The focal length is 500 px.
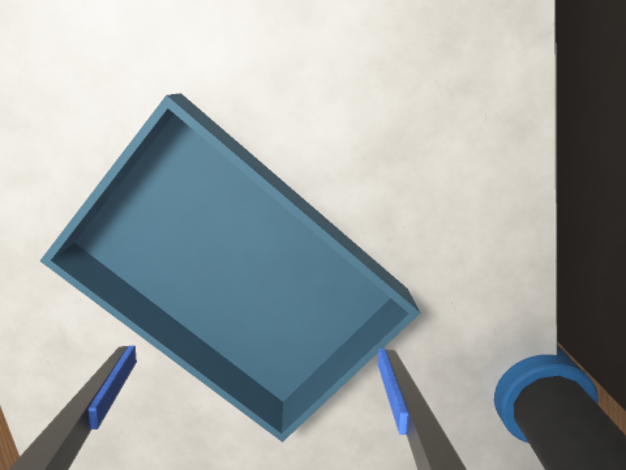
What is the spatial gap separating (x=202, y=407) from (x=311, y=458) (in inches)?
4.95

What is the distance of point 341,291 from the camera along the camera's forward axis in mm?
469

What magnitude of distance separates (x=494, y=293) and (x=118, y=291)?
34.2cm

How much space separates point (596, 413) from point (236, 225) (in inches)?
13.28

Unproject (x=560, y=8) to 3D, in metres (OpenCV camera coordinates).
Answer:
(0.393, -0.362, 0.837)

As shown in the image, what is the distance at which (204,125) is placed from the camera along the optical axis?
1.241ft

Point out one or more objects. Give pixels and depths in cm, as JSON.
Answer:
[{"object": "bin", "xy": [228, 270], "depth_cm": 45.9}]

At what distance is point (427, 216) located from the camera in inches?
17.82

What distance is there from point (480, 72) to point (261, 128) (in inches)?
7.21

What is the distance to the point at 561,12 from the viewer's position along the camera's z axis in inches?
32.86

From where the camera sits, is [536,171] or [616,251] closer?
[536,171]

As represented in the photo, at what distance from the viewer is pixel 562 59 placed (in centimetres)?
85.2

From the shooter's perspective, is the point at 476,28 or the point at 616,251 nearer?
the point at 476,28

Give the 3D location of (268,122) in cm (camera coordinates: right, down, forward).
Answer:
(-3.8, -9.5, 42.4)

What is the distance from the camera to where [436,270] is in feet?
1.54

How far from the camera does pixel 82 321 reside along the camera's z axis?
474 mm

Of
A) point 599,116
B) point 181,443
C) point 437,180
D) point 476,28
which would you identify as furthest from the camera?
point 599,116

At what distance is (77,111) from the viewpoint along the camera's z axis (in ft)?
1.36
